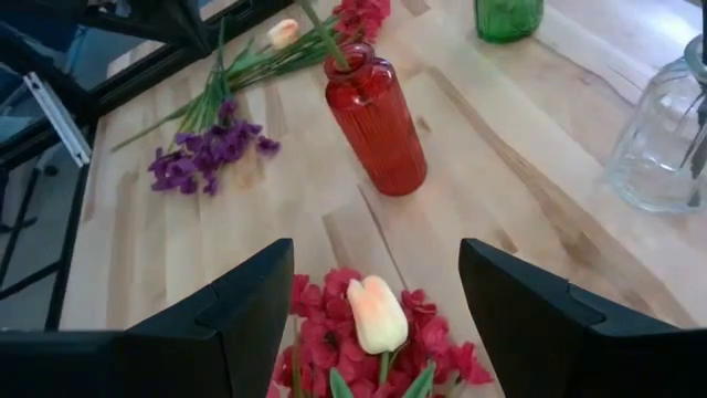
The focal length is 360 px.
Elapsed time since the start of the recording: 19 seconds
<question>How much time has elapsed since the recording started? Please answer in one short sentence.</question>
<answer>The elapsed time since the start of the recording is 19 seconds.</answer>
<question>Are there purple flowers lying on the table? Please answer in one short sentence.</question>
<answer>Yes, there are purple flowers lying on the table.</answer>
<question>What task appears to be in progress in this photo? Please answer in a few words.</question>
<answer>Arranging flowers in vases.</answer>
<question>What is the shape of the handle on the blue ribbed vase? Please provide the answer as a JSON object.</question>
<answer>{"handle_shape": null, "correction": "The ribbed vase is red rather than blue, and no handle is visible on it."}</answer>
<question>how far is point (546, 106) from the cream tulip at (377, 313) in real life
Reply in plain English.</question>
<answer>distance from the cream tulip at (377, 313) to point (546, 106) is roughly 23.9cm</answer>
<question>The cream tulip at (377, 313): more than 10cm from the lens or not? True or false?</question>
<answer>true</answer>
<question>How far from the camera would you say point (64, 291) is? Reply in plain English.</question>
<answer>The estimated depth of point (64, 291) from the camera is 41.1cm.</answer>
